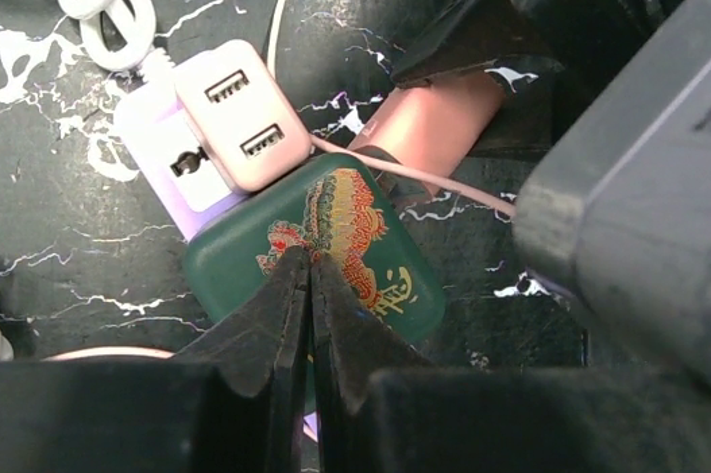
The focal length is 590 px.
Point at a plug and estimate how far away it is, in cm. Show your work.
Location: (250, 131)
Edge pixels: (200, 140), (279, 89)
Apparent span = √((279 - 200)² + (140 - 89)²) = 94 px
Physical span ≈ 2.6 cm
Distance = focal length · physical span / apparent span = 590 · 2.6 / 94 = 16.3 cm
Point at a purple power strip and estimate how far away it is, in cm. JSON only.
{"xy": [150, 104], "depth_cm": 20.1}
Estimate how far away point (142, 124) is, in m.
0.200
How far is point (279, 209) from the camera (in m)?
0.151
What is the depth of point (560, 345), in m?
0.269
